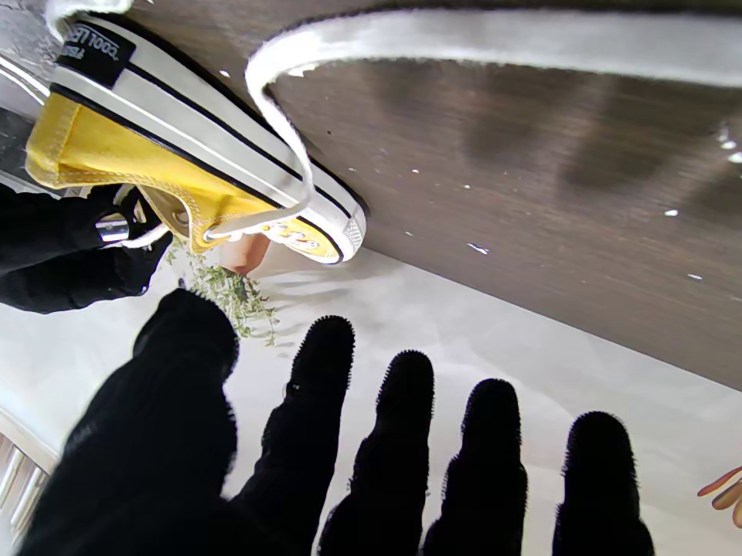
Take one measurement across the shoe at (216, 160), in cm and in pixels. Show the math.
True size ≈ 18.8 cm
Opposite edges: (50, 86), (365, 226)
Size in pixels = √((365 − 50)² + (226 − 86)²) = 345 px
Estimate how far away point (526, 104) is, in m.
0.103
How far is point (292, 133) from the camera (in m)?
0.201
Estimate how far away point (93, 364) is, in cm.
71.4
